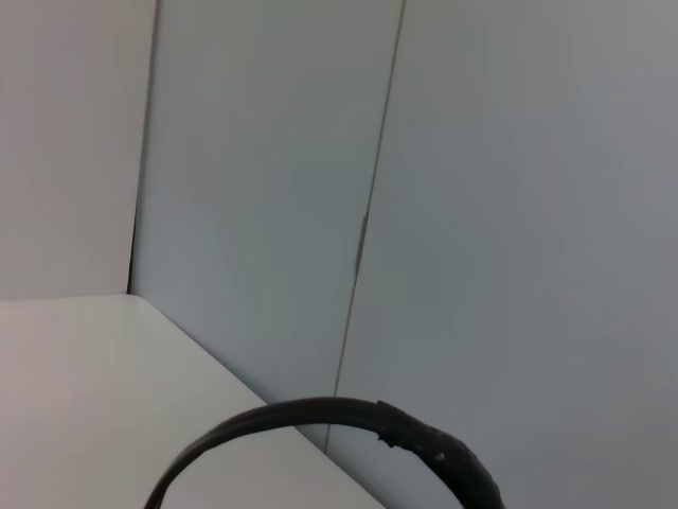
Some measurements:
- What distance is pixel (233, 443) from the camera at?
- about 20.6 inches
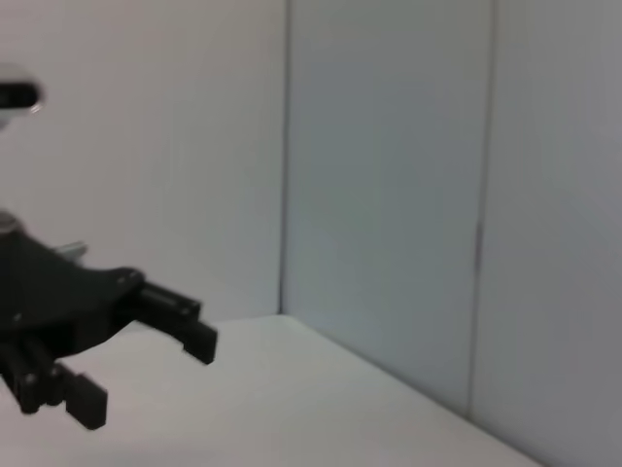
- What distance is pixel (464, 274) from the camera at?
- about 23.0 inches
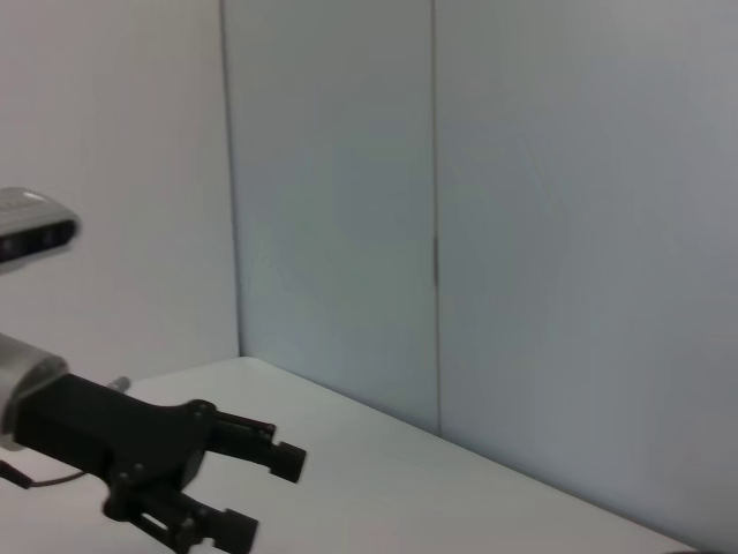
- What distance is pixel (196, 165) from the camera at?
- about 35.1 inches
